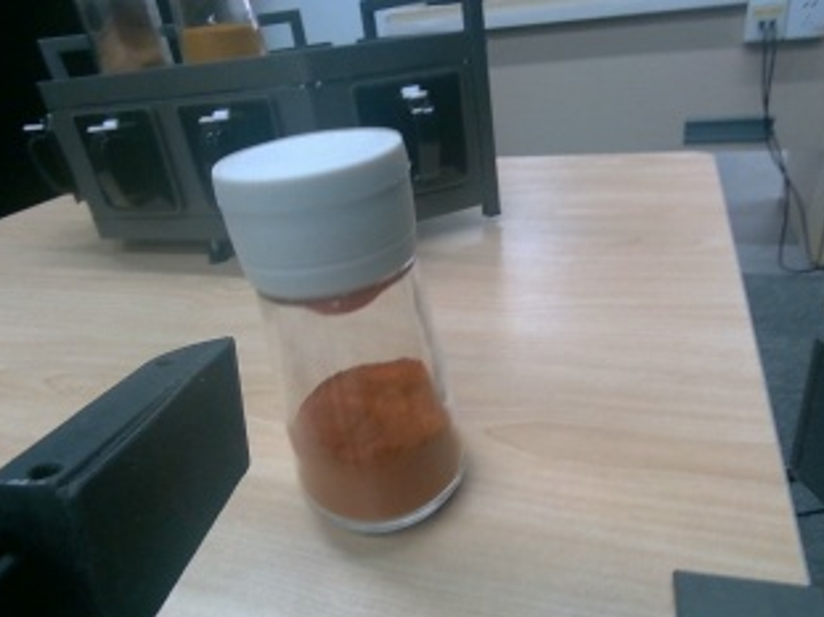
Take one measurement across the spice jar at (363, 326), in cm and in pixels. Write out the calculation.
True size ≈ 4.9 cm
Endpoints: (277, 351), (425, 309)
Size in the image = √((425 − 277)² + (351 − 309)²) = 154 px
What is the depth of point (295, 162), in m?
0.165
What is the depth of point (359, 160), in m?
0.157
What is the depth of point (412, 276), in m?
0.184
